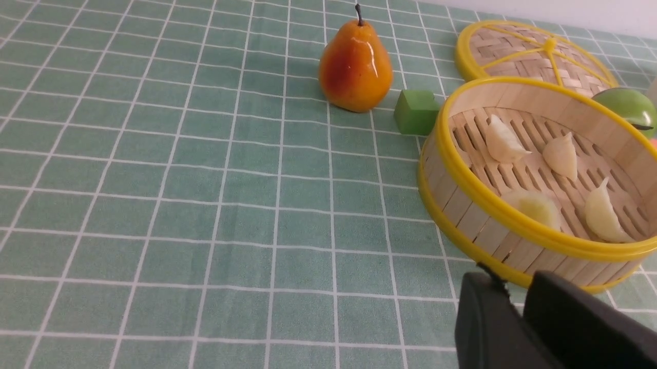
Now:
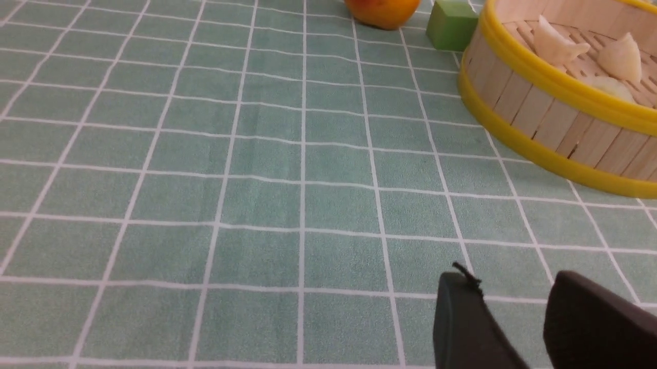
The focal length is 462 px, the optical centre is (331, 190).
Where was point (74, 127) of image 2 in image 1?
[74, 237]
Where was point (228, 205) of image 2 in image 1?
[206, 317]
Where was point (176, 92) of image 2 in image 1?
[164, 195]
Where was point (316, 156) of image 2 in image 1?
[285, 261]
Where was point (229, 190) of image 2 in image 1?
[207, 302]
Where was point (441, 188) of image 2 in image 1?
[391, 292]
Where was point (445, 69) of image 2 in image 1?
[407, 157]
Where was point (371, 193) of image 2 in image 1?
[330, 300]
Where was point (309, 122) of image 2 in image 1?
[281, 224]
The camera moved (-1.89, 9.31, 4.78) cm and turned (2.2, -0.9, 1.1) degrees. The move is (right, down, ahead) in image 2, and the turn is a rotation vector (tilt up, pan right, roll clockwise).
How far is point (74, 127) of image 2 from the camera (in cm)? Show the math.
Same point in image 1: (74, 237)
Lens distortion: small
Corrected for the turn = (74, 237) rotated by (-2.2, 0.9, -1.1) degrees = (83, 259)
Parallax in y = 259 - 127 = 132 px
Pixels from centre = 259 - 190 = 69 px
Depth = (focal length × move down - pixels from centre × move ahead) / parallax = (462 × 9.31 - 69 × 4.78) / 132 = (4301.22 - 329.82) / 132 = 3971.4 / 132 = 30.1 cm
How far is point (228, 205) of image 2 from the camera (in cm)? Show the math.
Same point in image 1: (206, 317)
Lens distortion: small
Corrected for the turn = (206, 317) rotated by (-2.2, 0.9, -1.1) degrees = (215, 338)
Parallax in y = 338 - 205 = 133 px
Pixels from centre = 338 - 190 = 148 px
Depth = (focal length × move down - pixels from centre × move ahead) / parallax = (462 × 9.31 - 148 × 4.78) / 133 = (4301.22 - 707.44) / 133 = 3593.78 / 133 = 27.0 cm
